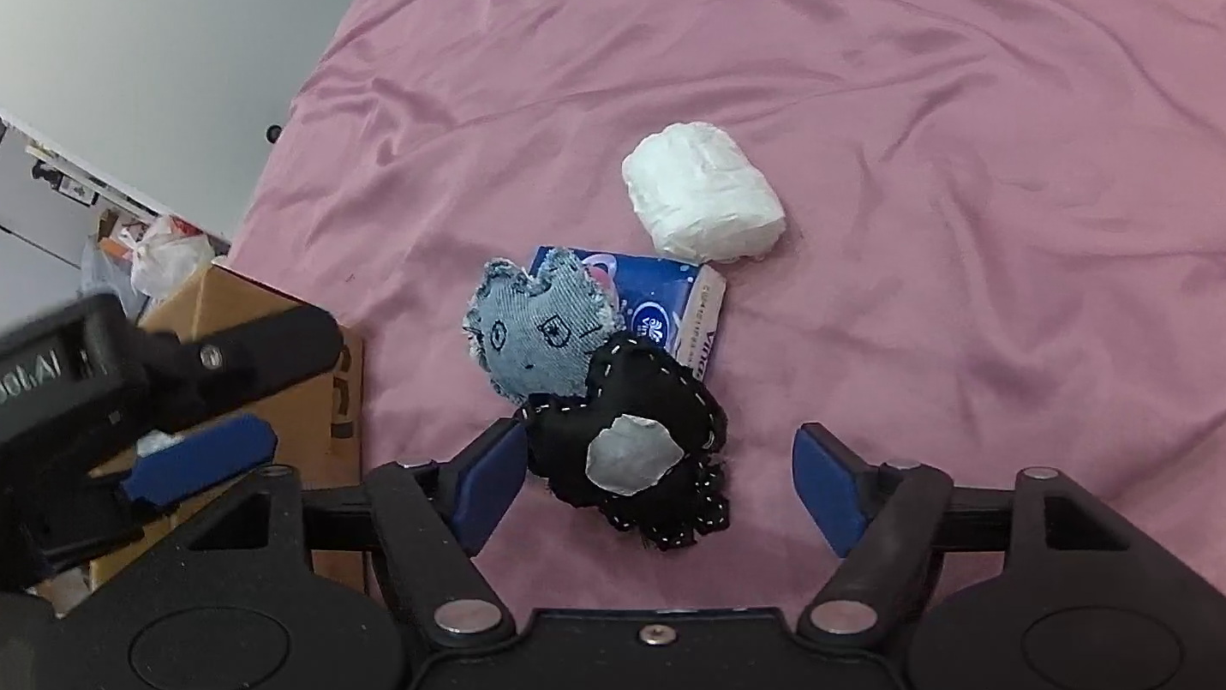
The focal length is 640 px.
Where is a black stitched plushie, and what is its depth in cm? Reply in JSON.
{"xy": [640, 443], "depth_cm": 16.8}
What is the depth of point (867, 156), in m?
0.205
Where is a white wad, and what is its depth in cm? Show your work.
Pixel: (703, 203)
Endpoints: (664, 129), (737, 260)
Apparent size = sqrt((737 - 664)^2 + (260 - 129)^2) = 150 px
Real size: about 4.8 cm
Depth = focal length * real size / apparent size = 640 * 4.8 / 150 = 20.5 cm
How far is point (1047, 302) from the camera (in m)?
0.153
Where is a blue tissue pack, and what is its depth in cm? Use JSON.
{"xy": [666, 306], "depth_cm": 19.7}
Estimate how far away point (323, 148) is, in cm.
39.3
